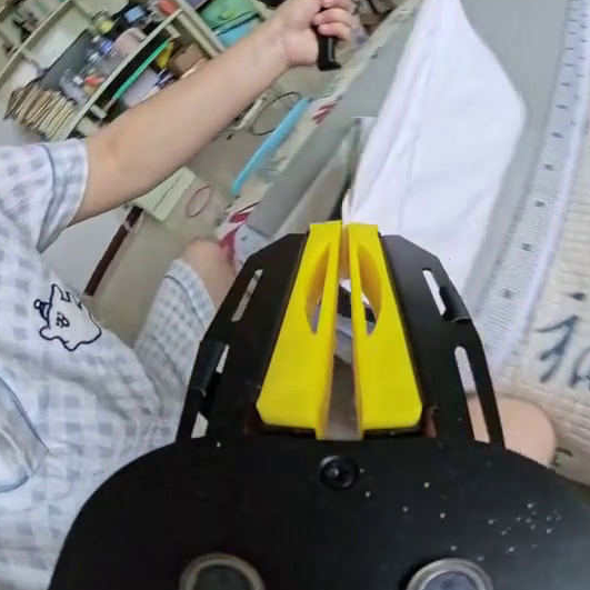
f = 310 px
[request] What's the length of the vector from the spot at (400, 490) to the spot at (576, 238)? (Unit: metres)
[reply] 0.388 m
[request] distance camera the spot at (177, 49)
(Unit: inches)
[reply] 72.1 in
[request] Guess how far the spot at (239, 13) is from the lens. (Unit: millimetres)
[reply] 1724 mm
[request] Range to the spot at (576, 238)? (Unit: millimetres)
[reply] 266 mm
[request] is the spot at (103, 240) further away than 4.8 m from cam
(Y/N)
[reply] N
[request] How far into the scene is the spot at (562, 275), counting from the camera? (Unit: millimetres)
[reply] 268 mm
